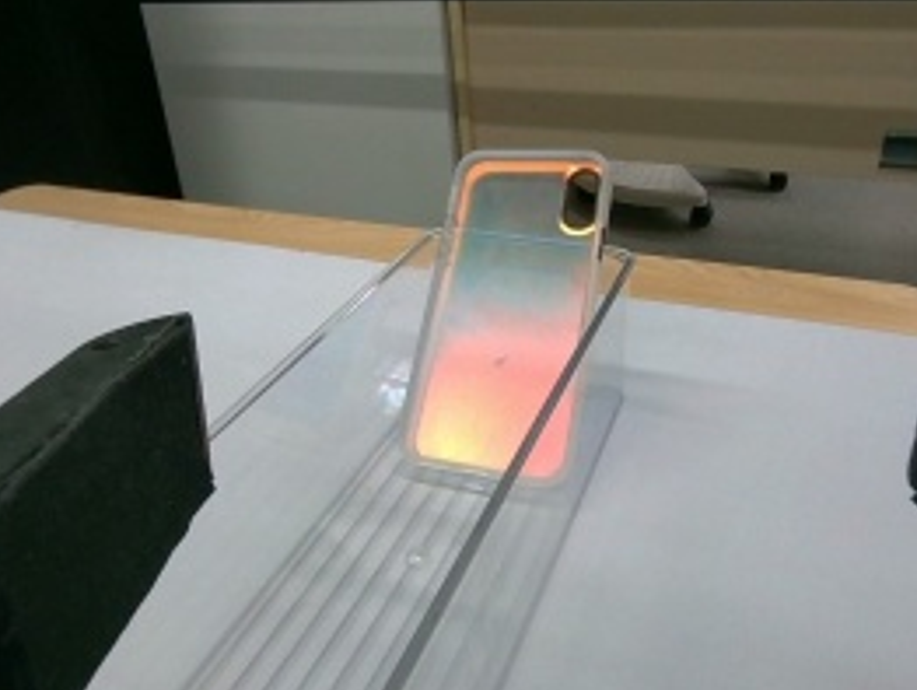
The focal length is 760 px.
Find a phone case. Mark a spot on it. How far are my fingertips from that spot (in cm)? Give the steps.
Where the fingertips would meet: pixel (547, 350), depth ≈ 11.2 cm
Phone case: pixel (512, 292), depth ≈ 33.4 cm
Forward = object depth − fingertip depth = 33.4 − 11.2 = 22.2 cm
Right of the fingertips ≈ 0.3 cm
Down from the fingertips ≈ -0.9 cm
Straight-line distance = √(forward² + right² + down²) = √(22.2² + 0.3² + (-0.9)²) = 22.2 cm
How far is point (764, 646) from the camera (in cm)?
24.0
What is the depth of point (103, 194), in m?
0.707
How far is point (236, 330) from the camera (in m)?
0.437
